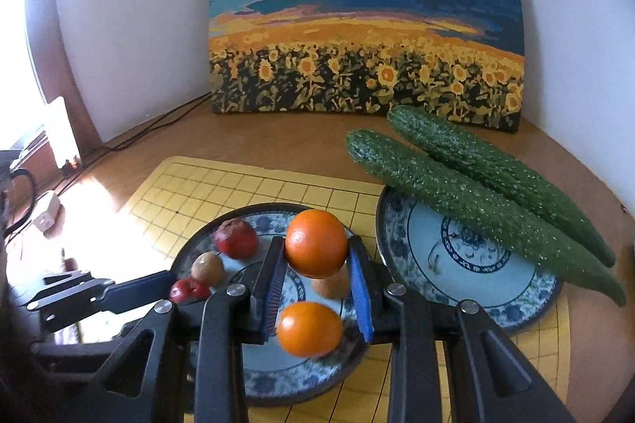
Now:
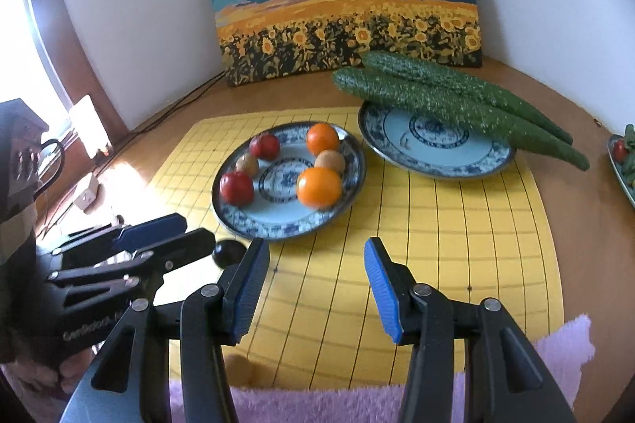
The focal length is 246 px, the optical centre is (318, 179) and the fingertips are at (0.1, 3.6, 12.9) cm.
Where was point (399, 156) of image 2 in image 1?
[426, 288]
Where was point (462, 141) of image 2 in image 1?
[503, 261]
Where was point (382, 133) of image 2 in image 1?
[406, 243]
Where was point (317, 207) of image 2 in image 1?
[304, 358]
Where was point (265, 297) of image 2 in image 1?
out of view
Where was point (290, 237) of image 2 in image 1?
[261, 397]
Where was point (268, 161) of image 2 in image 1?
[240, 261]
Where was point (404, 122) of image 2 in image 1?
[435, 225]
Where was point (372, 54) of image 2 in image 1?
[403, 111]
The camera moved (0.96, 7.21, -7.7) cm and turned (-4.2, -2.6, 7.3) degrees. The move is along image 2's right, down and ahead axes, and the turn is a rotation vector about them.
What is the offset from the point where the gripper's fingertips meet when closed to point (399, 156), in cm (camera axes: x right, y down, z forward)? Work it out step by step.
Match in image 1: (426, 288)
Lens distortion: too large to triangulate
Depth ≈ 21.4 cm
Right of the camera ≈ 7.4 cm
Down from the camera ≈ -2.1 cm
From the fingertips = (right, down, depth) − fingertips = (7.4, -2.1, 21.4) − (0.1, 3.6, 12.9) = (7.3, -5.7, 8.5) cm
Would closing now pinch that exact spot? no
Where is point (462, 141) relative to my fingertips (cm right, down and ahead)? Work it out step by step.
Match in image 1: (503, 261)
Lens distortion: too large to triangulate
Depth ≈ 21.5 cm
Right of the camera ≈ 14.5 cm
Down from the camera ≈ -3.8 cm
From the fingertips = (right, down, depth) − fingertips = (14.5, -3.8, 21.5) − (0.1, 3.6, 12.9) = (14.4, -7.4, 8.6) cm
Would closing now pinch that exact spot? no
